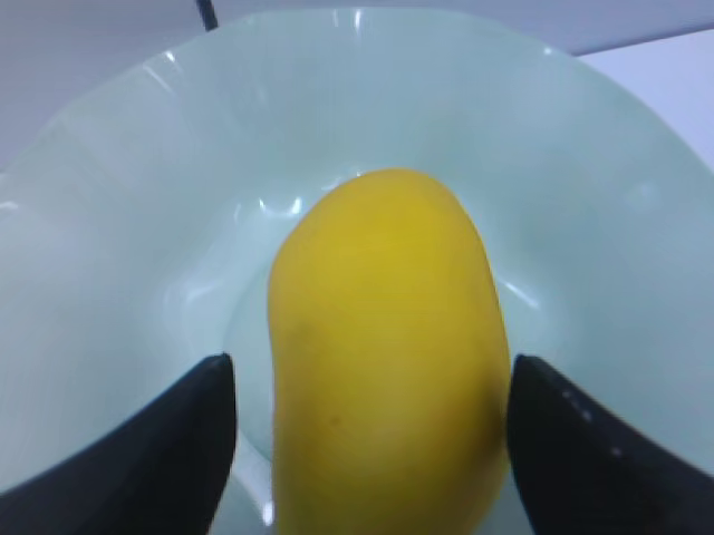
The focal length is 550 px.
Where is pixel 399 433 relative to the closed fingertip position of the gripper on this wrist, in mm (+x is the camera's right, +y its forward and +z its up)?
(6, -8, -2)

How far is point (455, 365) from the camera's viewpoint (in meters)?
0.120

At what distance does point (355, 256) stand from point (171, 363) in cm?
7.8

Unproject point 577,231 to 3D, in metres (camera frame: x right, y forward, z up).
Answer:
(0.069, 0.172, 0.005)

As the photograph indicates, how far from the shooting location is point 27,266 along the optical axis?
15.0 centimetres

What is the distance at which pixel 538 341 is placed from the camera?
0.591 feet

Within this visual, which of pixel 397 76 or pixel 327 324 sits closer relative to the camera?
pixel 327 324

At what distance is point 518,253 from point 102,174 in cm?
13.7

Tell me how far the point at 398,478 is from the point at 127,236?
11.3 centimetres

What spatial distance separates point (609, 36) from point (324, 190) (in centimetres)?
15.3

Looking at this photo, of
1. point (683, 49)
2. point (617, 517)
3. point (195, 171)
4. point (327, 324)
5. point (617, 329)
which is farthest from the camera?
point (683, 49)

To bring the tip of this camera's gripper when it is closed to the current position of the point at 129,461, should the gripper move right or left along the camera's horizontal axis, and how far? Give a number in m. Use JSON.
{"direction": "left", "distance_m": 0.034}

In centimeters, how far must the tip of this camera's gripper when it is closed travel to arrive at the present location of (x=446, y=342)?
2.2

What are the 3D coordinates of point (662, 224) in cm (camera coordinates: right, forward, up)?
(8.2, 15.0, 0.6)

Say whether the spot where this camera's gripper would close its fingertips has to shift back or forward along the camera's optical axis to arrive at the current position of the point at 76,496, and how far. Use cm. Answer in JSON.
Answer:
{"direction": "back", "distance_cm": 5.2}

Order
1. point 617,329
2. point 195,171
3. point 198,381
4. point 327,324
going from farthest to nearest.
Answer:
point 195,171
point 617,329
point 327,324
point 198,381

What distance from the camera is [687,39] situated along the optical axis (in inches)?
9.76

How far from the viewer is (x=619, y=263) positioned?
161mm

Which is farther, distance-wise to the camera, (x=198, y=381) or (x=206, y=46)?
(x=206, y=46)

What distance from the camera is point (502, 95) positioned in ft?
0.578

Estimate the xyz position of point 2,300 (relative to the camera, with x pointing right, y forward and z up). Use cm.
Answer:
(-9.2, 14.4, -1.4)

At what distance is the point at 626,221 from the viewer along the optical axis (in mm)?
158

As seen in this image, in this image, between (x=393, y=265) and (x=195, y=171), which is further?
(x=195, y=171)

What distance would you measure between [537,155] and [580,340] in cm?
6.0

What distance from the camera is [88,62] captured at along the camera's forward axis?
0.633 ft

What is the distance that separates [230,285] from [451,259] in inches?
3.47

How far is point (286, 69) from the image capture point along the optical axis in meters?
0.177
